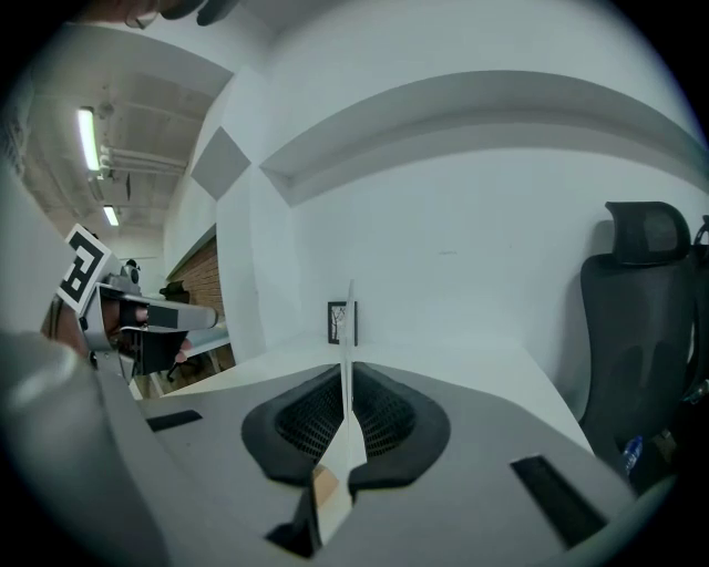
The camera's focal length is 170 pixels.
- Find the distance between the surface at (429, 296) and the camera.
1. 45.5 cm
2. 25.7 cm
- 1. 45.5 cm
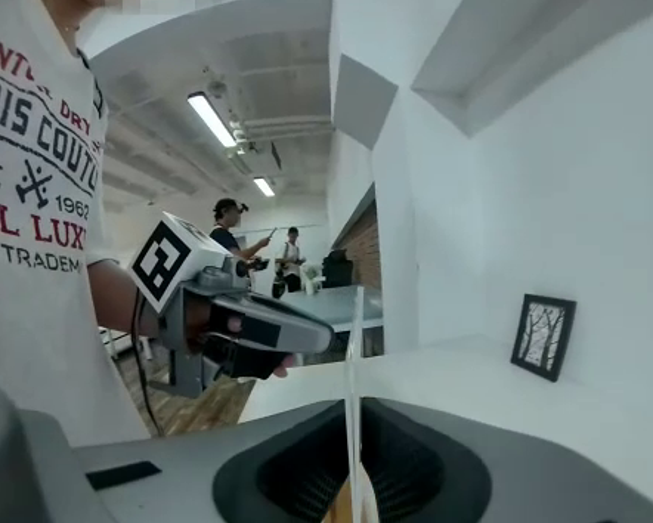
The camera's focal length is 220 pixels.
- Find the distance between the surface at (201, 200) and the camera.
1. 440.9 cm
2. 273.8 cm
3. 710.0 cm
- 1. 440.9 cm
